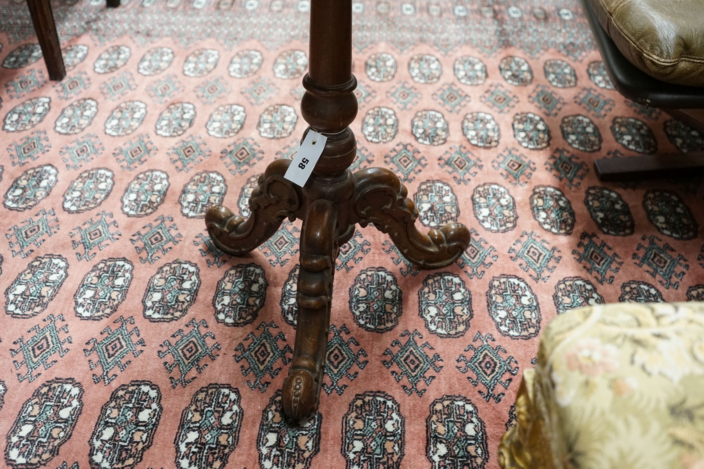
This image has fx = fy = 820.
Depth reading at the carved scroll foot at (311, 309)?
approximately 0.942 meters
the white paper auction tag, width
approximately 0.025 meters
